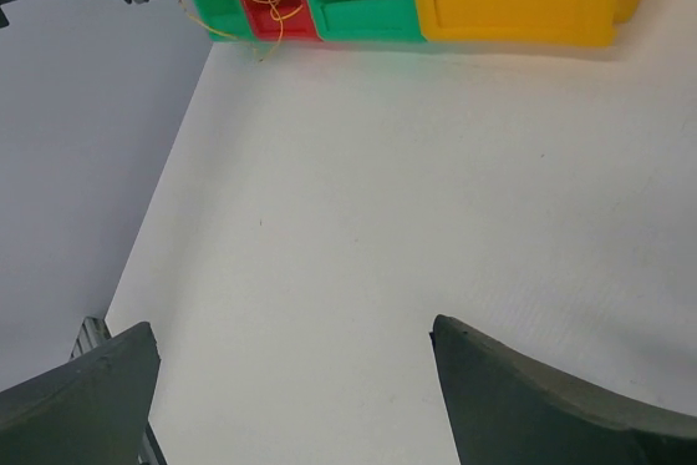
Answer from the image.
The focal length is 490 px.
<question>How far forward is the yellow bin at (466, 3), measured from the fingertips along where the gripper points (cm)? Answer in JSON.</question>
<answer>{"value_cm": 21.5}</answer>
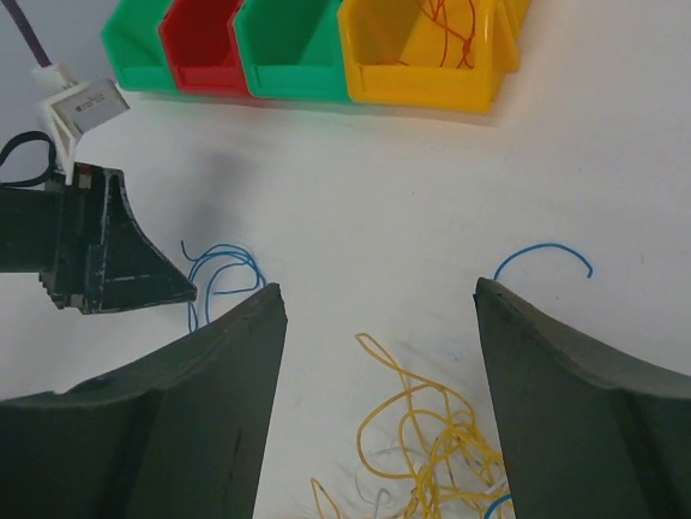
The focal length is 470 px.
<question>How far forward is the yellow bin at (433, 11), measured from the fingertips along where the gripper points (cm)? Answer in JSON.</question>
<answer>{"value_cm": 33.1}</answer>
